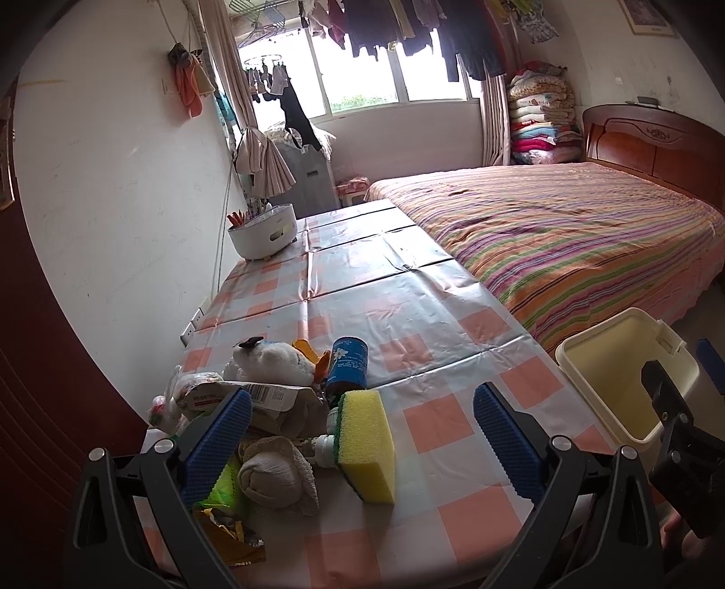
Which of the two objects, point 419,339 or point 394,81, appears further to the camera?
point 394,81

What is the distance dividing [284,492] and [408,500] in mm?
102

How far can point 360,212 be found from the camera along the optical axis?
96.6 centimetres

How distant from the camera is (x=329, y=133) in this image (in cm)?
224.4

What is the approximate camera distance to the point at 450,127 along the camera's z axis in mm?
2338

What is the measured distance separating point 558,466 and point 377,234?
0.72 meters

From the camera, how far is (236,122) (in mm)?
1374

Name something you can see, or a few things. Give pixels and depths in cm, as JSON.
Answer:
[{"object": "balled beige cloth", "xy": [274, 475], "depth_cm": 18.7}, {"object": "checked table", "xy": [408, 311], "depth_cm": 41.4}, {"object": "yellow sponge", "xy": [366, 444], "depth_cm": 15.6}, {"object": "blue can", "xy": [346, 365], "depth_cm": 28.8}, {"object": "striped cover", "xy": [566, 226], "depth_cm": 52.5}, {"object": "white plush toy", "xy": [268, 362], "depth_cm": 26.4}]

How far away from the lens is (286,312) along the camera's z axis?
49.5 centimetres

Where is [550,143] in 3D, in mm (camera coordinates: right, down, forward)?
(1653, -1431, 1699)

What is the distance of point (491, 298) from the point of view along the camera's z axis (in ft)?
1.30

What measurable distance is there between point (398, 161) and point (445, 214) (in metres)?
2.09

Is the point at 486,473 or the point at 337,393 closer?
the point at 486,473

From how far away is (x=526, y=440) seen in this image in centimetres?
7.1

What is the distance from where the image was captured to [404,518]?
17.6 centimetres

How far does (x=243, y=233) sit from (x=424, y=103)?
8.363 feet

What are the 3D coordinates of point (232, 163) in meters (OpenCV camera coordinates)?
(-0.805, -0.891, 1.421)

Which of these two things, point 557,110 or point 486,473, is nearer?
point 486,473
